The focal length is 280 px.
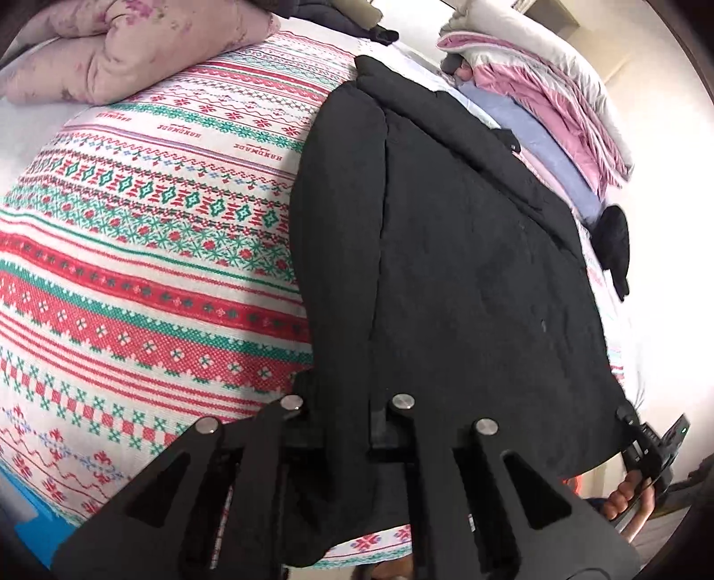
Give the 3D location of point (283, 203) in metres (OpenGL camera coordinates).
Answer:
(-0.042, 0.054, -0.179)

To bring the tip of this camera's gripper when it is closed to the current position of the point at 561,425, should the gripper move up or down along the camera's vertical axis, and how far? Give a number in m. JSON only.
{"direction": "down", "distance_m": 0.093}

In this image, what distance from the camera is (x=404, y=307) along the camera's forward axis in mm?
155

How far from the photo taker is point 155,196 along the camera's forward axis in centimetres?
13.7

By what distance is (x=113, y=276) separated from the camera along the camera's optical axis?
0.105 m

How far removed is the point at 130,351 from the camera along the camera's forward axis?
0.312 ft

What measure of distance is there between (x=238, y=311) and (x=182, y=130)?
0.159 meters

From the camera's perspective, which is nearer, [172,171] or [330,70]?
[172,171]

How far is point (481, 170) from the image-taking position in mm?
316

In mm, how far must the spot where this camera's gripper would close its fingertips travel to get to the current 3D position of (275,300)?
47

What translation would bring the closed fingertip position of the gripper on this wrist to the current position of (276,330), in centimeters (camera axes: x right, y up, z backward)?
(-3.5, 1.0, -0.6)

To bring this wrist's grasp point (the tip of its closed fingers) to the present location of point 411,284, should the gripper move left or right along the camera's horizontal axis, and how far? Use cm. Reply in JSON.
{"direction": "right", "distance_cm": 4.1}

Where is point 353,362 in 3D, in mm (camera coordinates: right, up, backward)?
(3, -30, -101)

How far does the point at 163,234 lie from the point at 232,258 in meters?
0.045

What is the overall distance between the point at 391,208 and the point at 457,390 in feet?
0.422

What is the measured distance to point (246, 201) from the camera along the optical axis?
0.167 meters

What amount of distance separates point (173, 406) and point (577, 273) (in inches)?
21.69

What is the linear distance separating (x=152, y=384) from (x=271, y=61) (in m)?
0.408

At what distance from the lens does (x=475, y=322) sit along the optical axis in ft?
0.572

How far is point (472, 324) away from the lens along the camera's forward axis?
17.3cm

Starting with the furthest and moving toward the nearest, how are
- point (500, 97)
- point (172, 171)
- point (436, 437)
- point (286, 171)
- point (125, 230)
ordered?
point (500, 97)
point (286, 171)
point (172, 171)
point (125, 230)
point (436, 437)

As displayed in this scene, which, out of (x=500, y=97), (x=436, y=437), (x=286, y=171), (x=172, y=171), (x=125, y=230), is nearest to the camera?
(x=436, y=437)

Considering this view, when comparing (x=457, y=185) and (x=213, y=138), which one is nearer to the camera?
(x=213, y=138)

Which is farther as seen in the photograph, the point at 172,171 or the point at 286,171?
the point at 286,171

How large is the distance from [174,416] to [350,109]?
0.840ft

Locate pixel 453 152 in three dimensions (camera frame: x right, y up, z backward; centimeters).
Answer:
(13.6, 16.3, -30.0)

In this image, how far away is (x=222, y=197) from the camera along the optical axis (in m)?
0.159
